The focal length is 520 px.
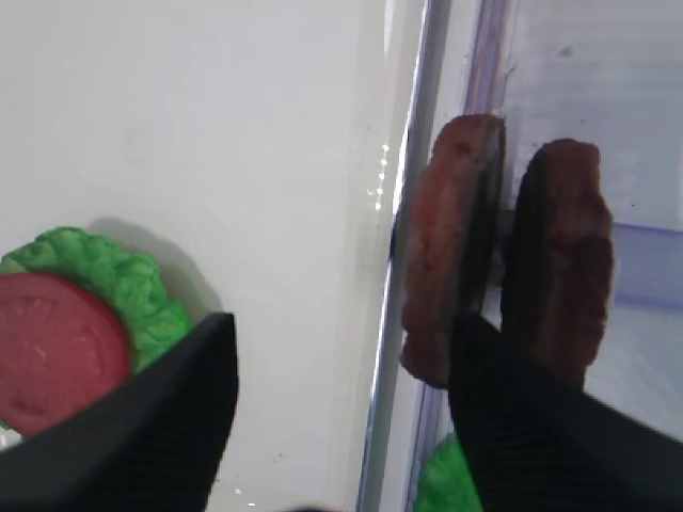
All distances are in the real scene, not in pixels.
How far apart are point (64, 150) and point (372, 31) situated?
160 mm

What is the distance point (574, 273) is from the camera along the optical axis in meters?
0.132

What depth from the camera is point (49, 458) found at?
6.3cm

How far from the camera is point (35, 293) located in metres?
0.236

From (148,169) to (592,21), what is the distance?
20.2cm

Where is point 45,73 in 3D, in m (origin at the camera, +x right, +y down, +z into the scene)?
(-0.144, -0.080, 0.252)

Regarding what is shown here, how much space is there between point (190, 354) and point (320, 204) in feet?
0.491

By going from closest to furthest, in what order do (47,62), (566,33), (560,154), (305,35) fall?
(560,154)
(566,33)
(305,35)
(47,62)

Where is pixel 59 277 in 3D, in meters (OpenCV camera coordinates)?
(-0.128, 0.017, 0.236)

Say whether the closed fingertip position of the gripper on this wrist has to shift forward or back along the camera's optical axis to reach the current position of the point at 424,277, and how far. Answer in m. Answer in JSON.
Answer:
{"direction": "forward", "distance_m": 0.022}

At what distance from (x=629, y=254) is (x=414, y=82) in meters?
0.114

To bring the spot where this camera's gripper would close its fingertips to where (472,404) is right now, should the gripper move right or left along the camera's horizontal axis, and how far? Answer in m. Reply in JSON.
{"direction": "right", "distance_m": 0.024}

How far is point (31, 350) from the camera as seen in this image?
0.243 m

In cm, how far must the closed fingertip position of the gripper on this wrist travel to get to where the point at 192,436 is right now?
4.8

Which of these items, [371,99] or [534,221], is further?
[371,99]

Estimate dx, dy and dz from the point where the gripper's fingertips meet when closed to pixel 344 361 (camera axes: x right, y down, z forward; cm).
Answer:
(0.0, 3.3, 12.7)

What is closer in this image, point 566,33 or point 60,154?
point 566,33

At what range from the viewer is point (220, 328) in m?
0.106

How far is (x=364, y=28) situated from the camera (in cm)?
22.2

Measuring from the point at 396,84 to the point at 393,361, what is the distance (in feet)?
0.413

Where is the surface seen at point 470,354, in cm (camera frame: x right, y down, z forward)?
(2.4, 2.2, 9.8)

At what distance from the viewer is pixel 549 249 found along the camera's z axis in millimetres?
137

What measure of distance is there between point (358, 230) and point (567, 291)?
117mm

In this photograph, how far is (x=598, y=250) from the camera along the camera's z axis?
5.18 inches

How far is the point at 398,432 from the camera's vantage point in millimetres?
250

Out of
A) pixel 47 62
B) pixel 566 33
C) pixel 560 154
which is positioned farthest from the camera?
pixel 47 62

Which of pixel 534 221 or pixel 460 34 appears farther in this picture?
pixel 460 34
